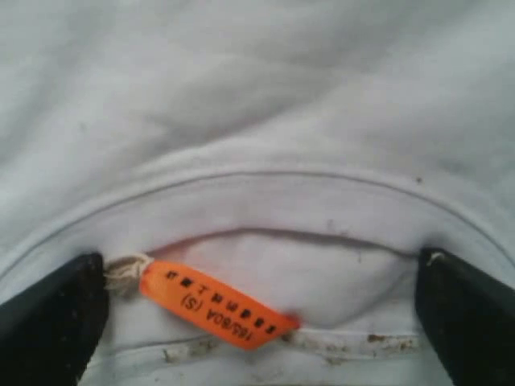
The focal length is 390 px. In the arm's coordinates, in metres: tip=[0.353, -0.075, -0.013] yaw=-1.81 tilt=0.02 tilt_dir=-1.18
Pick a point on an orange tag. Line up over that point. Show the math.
Orange tag: at (213, 304)
Spot straight below the gripper: (261, 278)
Gap right in the picture ≈ -0.014 m
Gap up in the picture ≈ -0.001 m
Picture right, in the arm's axes = (cos(yaw), sin(yaw)) = (cos(-1.81), sin(-1.81)) = (-0.237, -0.972)
Picture up, in the arm's axes = (-sin(yaw), cos(yaw)) = (0.972, -0.237)
Move = gap right × picture right + gap up × picture up = -0.014 × (-0.237, -0.972) + (-0.001) × (0.972, -0.237) = (0.002, 0.014) m
New position = tip + move = (0.353, -0.075) + (0.002, 0.014) = (0.355, -0.061) m
Distance to move = √(0.002² + 0.014²) = 0.014 m
Already lined up (within 0.02 m)? 0.014 < 0.02, so yes
